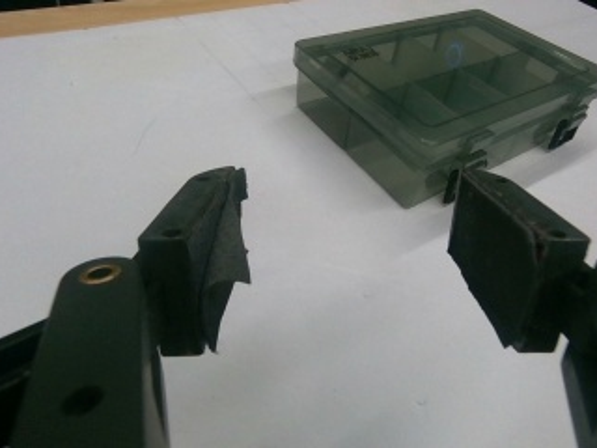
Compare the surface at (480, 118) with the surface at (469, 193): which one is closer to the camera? The surface at (469, 193) is in front.
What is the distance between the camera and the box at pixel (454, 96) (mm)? The camera is 280 millimetres from the box at pixel (454, 96).
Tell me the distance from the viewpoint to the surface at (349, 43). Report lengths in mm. The surface at (349, 43) sits about 289 millimetres away.
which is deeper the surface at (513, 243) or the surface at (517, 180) I'd go with the surface at (517, 180).
